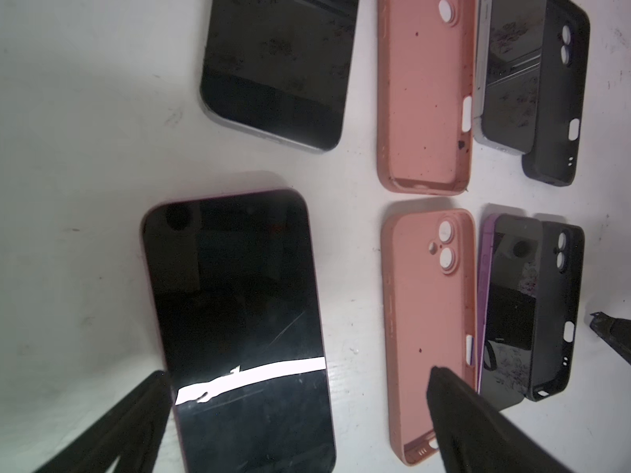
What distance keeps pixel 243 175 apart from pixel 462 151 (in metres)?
0.155

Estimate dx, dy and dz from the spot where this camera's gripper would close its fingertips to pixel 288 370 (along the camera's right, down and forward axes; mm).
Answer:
(-8, 12, 36)

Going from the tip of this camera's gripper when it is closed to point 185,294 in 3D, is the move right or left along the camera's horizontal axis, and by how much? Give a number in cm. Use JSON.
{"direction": "left", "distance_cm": 4.7}

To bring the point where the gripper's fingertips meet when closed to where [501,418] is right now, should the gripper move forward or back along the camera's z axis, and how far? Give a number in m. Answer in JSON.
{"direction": "back", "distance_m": 0.023}

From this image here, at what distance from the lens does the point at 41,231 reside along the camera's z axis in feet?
0.292

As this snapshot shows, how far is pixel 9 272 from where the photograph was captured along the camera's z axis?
8.5 cm

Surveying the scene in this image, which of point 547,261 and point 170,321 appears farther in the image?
point 547,261

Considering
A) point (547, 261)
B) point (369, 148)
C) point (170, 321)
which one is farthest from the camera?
point (547, 261)

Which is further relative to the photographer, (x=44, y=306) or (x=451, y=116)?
(x=451, y=116)

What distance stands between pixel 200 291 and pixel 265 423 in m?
0.069

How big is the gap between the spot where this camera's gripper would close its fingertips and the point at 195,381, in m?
0.048

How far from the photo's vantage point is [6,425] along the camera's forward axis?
0.284 feet

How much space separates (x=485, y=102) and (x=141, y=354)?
0.254 metres

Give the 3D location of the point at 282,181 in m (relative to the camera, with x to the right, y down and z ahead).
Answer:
(-0.017, -0.026, 0.133)

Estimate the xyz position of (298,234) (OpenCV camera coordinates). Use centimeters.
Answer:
(-0.9, -0.1, 12.8)

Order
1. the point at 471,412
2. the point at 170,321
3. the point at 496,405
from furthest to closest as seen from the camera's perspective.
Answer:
1. the point at 496,405
2. the point at 170,321
3. the point at 471,412

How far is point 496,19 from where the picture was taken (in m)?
0.200

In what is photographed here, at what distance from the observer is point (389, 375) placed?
0.171m

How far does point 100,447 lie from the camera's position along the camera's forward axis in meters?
0.061

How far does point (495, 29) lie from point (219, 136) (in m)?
0.218

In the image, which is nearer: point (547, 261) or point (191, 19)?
point (191, 19)

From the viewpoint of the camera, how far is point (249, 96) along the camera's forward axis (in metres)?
0.116

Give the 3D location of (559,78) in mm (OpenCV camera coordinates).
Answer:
(224, -137, 256)

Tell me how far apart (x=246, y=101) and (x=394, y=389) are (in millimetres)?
174

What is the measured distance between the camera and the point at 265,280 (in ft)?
0.401

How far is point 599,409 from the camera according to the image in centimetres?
34.2

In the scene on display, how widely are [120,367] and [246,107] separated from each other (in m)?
0.114
